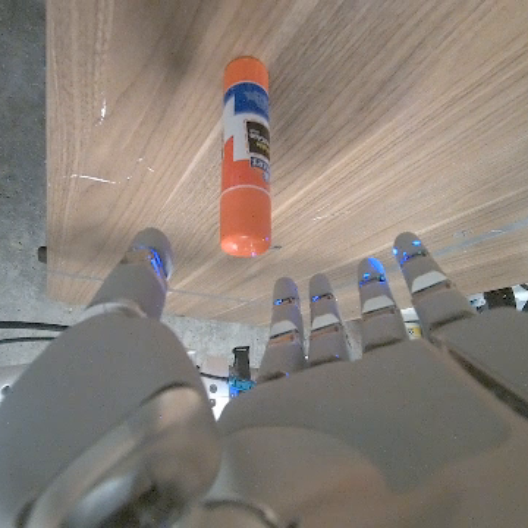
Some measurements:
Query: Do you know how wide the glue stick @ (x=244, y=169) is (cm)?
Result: around 2.4 cm
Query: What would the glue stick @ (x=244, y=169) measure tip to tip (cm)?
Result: around 10.6 cm
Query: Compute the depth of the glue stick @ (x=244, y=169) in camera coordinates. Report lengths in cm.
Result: around 16.6 cm
